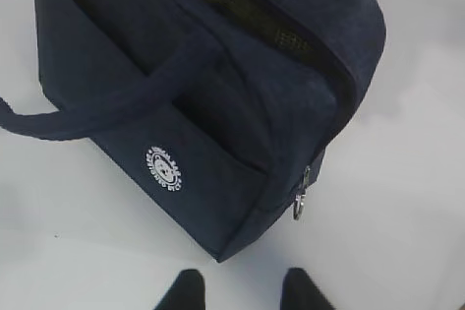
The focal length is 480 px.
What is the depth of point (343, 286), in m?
0.377
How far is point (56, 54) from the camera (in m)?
0.350
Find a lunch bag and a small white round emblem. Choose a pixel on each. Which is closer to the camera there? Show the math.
Lunch bag: at (211, 71), depth ≈ 23.5 cm
Small white round emblem: at (163, 169), depth ≈ 33.1 cm
Compare the depths: 23.5 < 33.1
Closer: lunch bag
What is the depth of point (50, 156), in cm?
39.4
